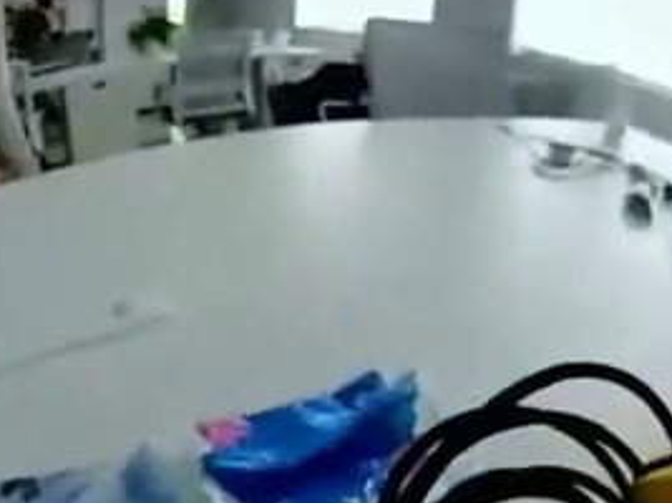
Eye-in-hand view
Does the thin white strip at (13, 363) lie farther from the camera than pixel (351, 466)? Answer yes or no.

Yes

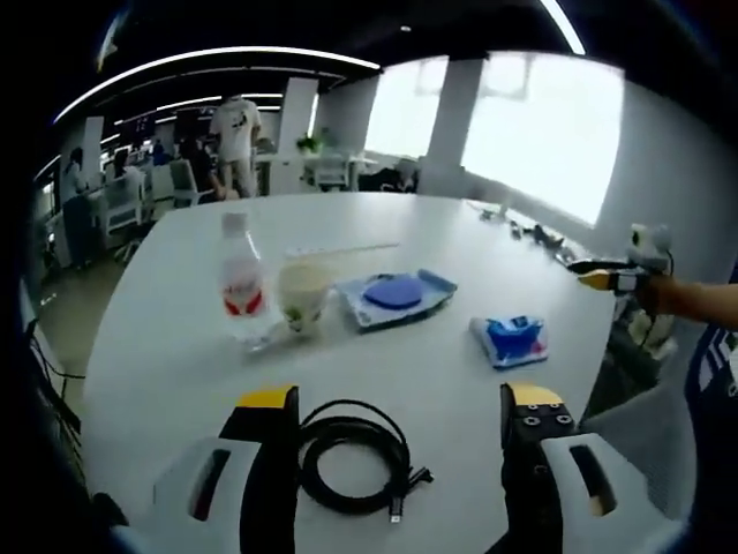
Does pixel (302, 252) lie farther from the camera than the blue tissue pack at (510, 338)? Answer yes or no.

Yes

